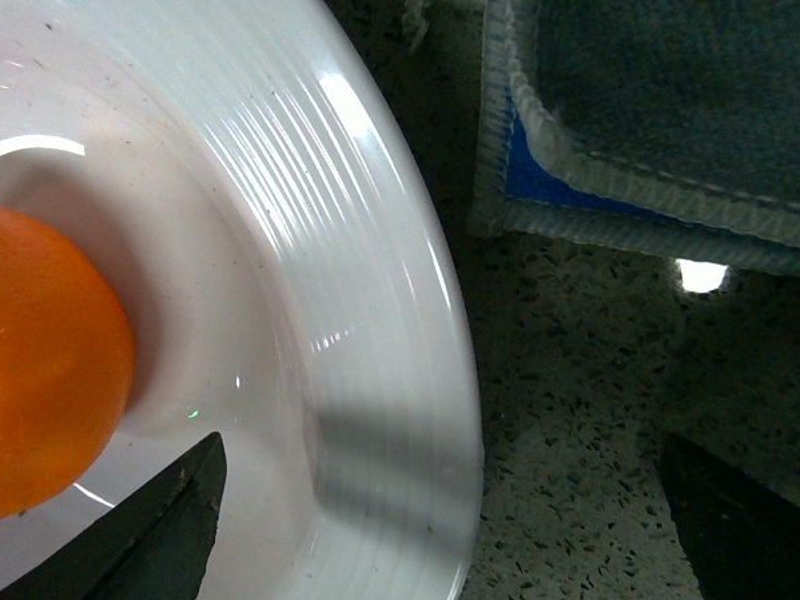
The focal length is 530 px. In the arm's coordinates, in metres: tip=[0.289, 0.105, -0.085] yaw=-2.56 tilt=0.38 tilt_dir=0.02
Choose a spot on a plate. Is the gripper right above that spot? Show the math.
Plate: at (246, 197)
Where the gripper would land: (429, 446)
Gap right in the image ≈ -0.026 m
Gap up in the image ≈ 0.046 m
Image right, in the arm's axes = (cos(yaw), sin(yaw)) = (cos(-2.56), sin(-2.56)) = (-0.836, -0.549)
Image up, in the arm's axes = (-sin(yaw), cos(yaw)) = (0.549, -0.836)
Move = gap right × image right + gap up × image up = -0.026 × (-0.836, -0.549) + 0.046 × (0.549, -0.836) = (0.047, -0.024) m
New position = tip + move = (0.289, 0.105) + (0.047, -0.024) = (0.336, 0.081) m
Distance to move = √(0.047² + (-0.024)²) = 0.053 m
Lined up (within 0.02 m)? 0.053 ≥ 0.02, so no
